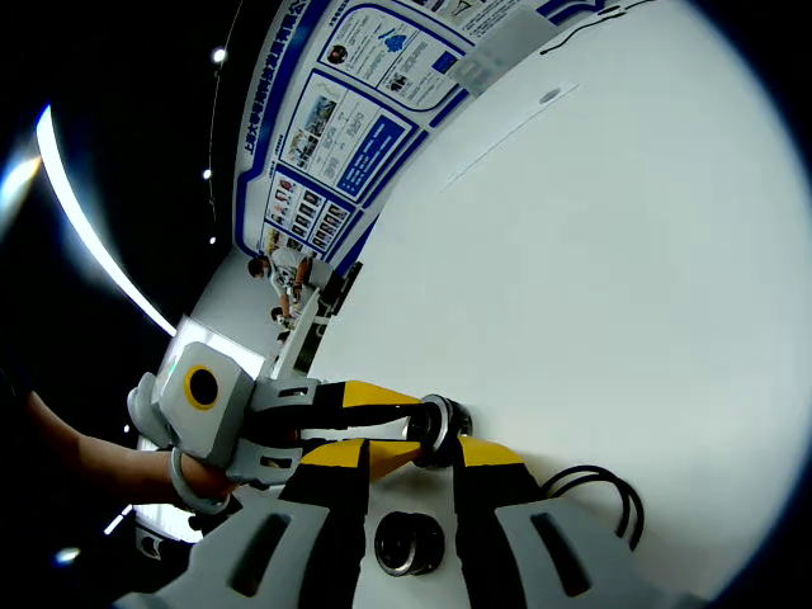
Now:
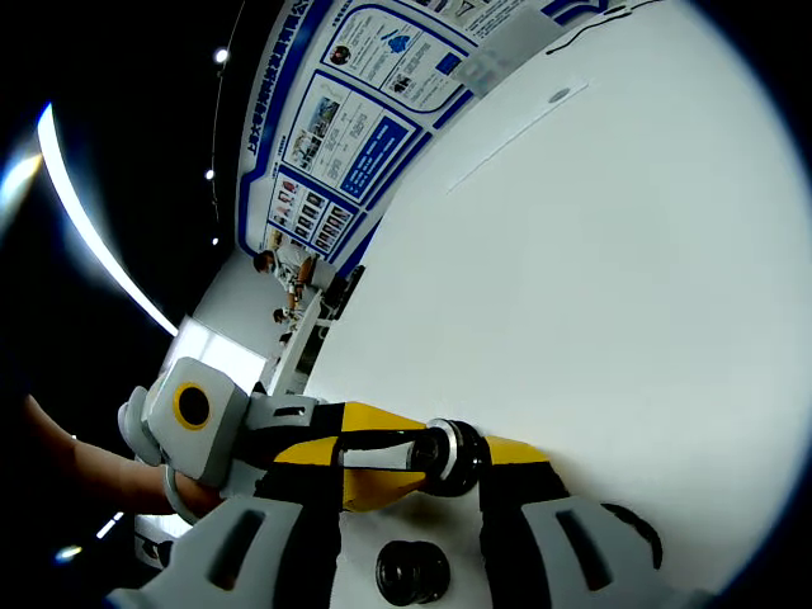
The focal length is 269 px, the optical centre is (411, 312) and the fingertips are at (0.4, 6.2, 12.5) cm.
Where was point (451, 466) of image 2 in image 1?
[442, 437]
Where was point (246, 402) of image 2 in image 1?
[252, 385]
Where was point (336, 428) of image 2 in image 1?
[338, 404]
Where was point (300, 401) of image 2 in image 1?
[303, 382]
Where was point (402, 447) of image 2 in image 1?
[398, 422]
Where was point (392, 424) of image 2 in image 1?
[389, 399]
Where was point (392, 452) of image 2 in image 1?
[389, 427]
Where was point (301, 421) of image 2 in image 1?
[304, 401]
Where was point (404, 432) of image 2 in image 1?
[400, 406]
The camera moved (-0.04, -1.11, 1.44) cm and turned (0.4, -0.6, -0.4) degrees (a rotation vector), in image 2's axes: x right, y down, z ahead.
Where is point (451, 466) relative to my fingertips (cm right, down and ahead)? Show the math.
In image 1: (442, 437)
Lens distortion: too large to triangulate
Estimated depth ~ 11.0 cm
Right of the camera ~ 1.9 cm
Down from the camera ~ 7.2 cm
From the fingertips = (right, down, depth) - fingertips = (1.9, 7.2, 11.0) - (0.4, 6.2, 12.5) = (1.5, 1.0, -1.5) cm
If I closed now, would that point be between the fingertips? maybe
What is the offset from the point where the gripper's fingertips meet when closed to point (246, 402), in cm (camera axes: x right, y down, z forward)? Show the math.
In image 1: (252, 385)
Lens distortion: too large to triangulate
Estimated depth ~ 15.0 cm
Right of the camera ~ -11.1 cm
Down from the camera ~ 6.1 cm
From the fingertips = (right, down, depth) - fingertips = (-11.1, 6.1, 15.0) - (0.4, 6.2, 12.5) = (-11.5, -0.1, 2.5) cm
If I closed now, would that point be between the fingertips? no
